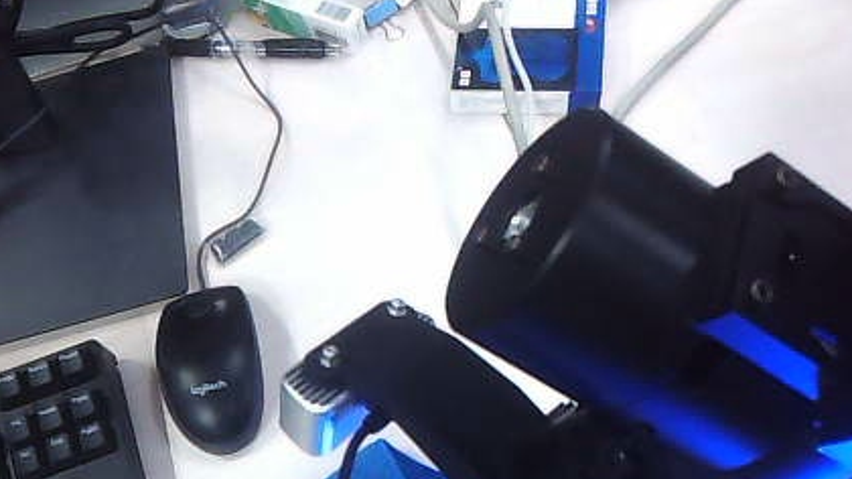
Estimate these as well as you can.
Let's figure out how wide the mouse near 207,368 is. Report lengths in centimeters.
A grasp on the mouse near 207,368 requires a jaw opening of about 5.9cm.
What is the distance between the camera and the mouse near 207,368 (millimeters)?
The range from the camera to the mouse near 207,368 is 529mm.
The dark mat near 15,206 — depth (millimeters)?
Along the camera's viewing axis, the dark mat near 15,206 is 641mm out.
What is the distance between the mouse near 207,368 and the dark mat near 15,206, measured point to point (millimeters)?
From the mouse near 207,368 to the dark mat near 15,206 it is 217mm.
